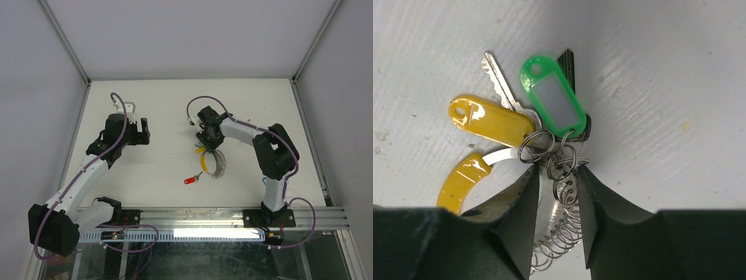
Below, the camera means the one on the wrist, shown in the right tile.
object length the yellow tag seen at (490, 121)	46 millimetres
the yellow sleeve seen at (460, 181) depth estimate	152 millimetres
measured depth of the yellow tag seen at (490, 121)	127 millimetres
